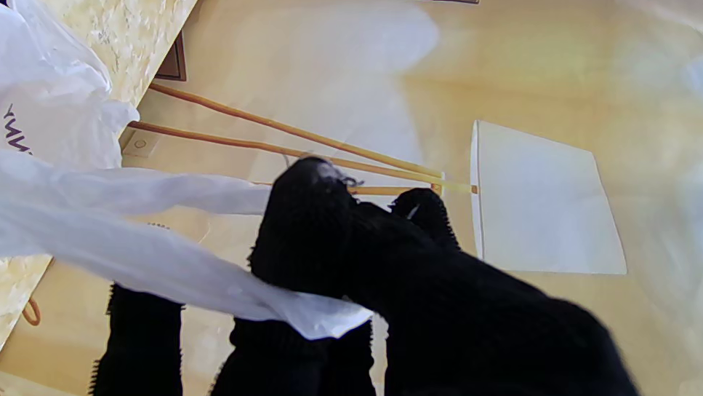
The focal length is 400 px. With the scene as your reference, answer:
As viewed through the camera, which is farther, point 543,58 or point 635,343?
point 543,58

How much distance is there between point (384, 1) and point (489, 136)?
27.4cm

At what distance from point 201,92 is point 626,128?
57.0 cm

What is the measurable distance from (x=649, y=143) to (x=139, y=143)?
0.666 m

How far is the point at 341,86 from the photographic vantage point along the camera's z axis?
0.545 m

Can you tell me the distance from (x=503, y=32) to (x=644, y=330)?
16.72 inches

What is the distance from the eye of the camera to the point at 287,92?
540 mm

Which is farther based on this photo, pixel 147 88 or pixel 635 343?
pixel 147 88

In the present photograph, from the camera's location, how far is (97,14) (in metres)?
0.390

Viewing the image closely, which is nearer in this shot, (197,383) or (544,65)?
(197,383)

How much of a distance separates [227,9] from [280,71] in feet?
0.497

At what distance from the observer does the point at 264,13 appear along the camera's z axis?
1.993 feet

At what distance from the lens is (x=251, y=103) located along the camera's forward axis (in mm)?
534

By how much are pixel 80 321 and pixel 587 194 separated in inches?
22.21

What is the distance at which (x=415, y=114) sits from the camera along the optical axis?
523mm

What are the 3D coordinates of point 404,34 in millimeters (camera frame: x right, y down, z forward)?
(76, -235, 583)

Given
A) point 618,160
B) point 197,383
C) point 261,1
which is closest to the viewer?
point 197,383

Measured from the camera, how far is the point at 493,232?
44.5 centimetres

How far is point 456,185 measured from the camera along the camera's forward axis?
0.474m

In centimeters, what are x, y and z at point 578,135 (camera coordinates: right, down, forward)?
(29.0, -7.9, 51.8)

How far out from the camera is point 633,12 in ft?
2.083

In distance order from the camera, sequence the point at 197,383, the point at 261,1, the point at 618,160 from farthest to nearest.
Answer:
1. the point at 261,1
2. the point at 618,160
3. the point at 197,383

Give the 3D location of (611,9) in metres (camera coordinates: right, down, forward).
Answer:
(0.402, -0.291, 0.631)
